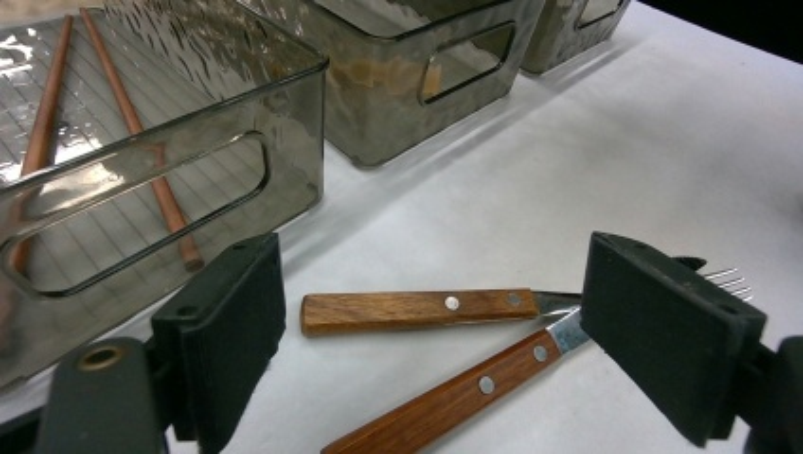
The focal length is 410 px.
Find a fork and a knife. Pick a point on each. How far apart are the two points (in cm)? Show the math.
Fork: at (474, 388), depth ≈ 15.0 cm
Knife: at (423, 309), depth ≈ 16.8 cm
Gap in the image plane ≈ 3.1 cm
Depth gap = 16.8 - 15.0 = 1.8 cm
Distance = √(gap in the image plane² + depth gap²) = √(3.1² + 1.8²) = 3.6 cm
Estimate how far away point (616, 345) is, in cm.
8.5
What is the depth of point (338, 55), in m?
0.194
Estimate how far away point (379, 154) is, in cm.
22.8
